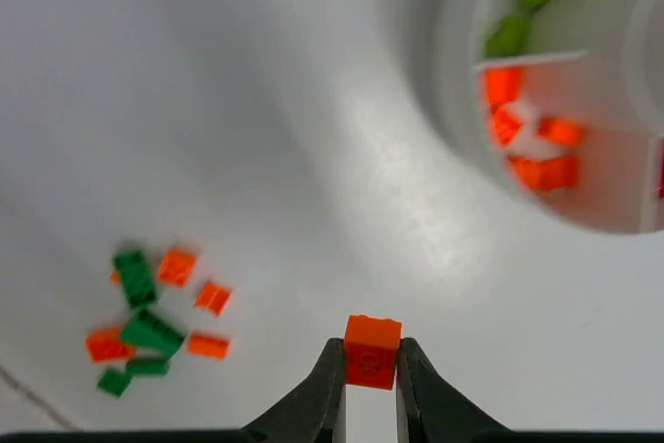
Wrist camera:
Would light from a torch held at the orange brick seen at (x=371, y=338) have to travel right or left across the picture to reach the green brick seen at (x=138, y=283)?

left

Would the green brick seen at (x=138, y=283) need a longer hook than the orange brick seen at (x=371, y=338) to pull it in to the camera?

yes

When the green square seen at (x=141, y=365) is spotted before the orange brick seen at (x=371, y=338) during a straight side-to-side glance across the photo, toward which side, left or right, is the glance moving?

right

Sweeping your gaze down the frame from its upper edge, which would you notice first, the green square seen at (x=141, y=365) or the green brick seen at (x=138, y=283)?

the green brick

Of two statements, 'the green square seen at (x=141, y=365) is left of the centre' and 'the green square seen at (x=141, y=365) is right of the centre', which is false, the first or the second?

the second

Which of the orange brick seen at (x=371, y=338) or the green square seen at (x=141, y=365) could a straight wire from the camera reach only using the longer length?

the green square

